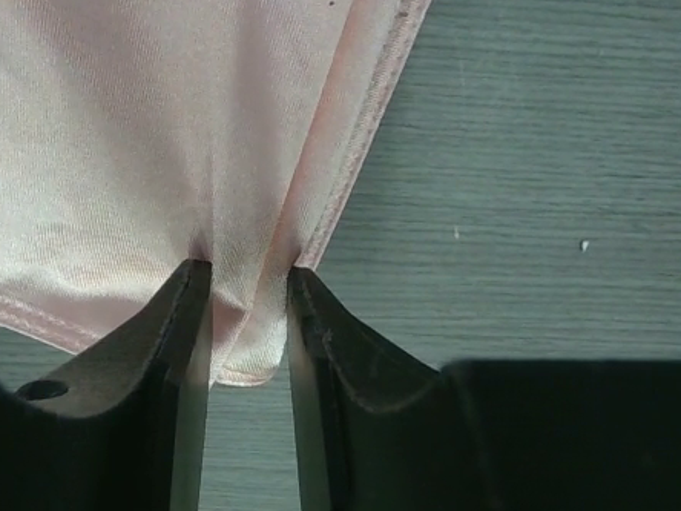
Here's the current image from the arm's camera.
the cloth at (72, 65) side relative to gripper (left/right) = left
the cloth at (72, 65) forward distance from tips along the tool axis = 2.4 cm
